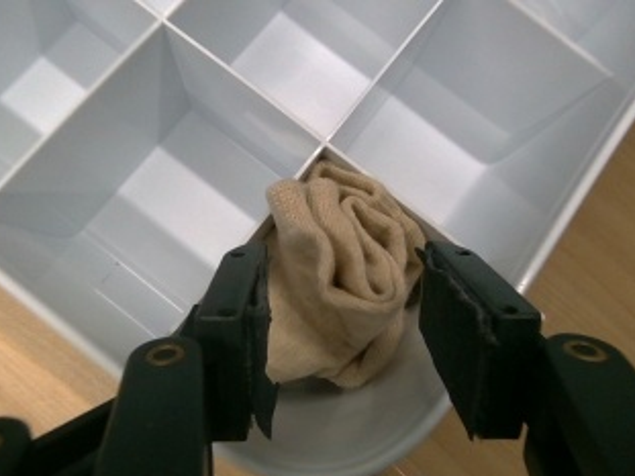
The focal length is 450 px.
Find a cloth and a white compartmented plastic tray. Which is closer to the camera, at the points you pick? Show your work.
Cloth: at (346, 240), depth ≈ 10.1 cm
White compartmented plastic tray: at (92, 123), depth ≈ 13.7 cm
Depths: 10.1 < 13.7
Closer: cloth
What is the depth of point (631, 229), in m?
0.196
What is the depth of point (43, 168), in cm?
13.0
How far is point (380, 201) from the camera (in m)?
0.114
